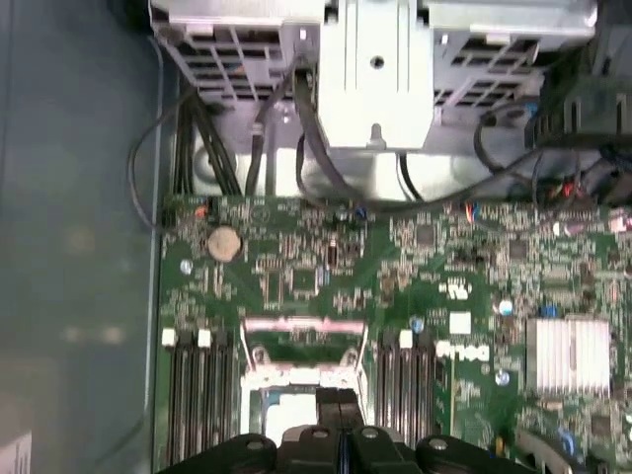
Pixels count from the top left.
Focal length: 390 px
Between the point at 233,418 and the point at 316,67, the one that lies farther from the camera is the point at 233,418.
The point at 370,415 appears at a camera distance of 0.234 metres.
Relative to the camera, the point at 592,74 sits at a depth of 0.170 metres.
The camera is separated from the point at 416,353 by 0.231 metres.
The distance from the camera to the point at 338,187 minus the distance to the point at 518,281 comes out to -0.050 metres.
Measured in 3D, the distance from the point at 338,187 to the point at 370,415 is 0.140 metres.
